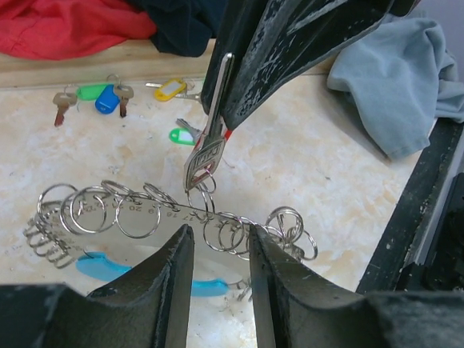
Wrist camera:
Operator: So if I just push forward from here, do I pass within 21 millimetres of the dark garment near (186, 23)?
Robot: No.
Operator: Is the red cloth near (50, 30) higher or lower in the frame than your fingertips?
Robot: Higher.
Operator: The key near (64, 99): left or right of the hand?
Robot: Left.
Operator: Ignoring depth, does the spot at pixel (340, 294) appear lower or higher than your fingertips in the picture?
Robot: Lower.
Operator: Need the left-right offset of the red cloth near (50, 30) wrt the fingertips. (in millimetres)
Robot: Left by 177 millimetres.
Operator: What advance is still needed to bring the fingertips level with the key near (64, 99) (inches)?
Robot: 9.0 inches.
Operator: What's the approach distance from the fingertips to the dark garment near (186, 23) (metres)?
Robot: 0.245 metres.
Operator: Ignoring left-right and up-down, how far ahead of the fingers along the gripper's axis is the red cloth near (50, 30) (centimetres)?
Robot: 24.7 centimetres.
